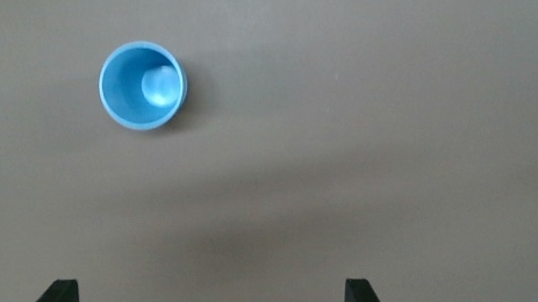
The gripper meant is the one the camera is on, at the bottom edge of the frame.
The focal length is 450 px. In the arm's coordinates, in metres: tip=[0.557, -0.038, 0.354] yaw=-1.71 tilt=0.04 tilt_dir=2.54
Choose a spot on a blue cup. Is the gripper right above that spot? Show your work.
Blue cup: pixel (141, 79)
Going straight down, the gripper lands at: (238, 134)
Offset right in the picture ~ -0.111 m
Offset up in the picture ~ 0.066 m
Picture right, in the arm's axes = (cos(yaw), sin(yaw)) = (cos(-1.71), sin(-1.71)) = (-0.139, -0.990)
Picture up, in the arm's axes = (-sin(yaw), cos(yaw)) = (0.990, -0.139)
Move = offset right * picture right + offset up * picture up = -0.111 * (-0.139, -0.990) + 0.066 * (0.990, -0.139) = (0.081, 0.101) m
New position = tip + move = (0.557, -0.038) + (0.081, 0.101) = (0.638, 0.063) m
Distance to move = sqrt(0.081**2 + 0.101**2) = 0.129 m
Lined up (within 0.02 m)? 0.129 >= 0.02, so no
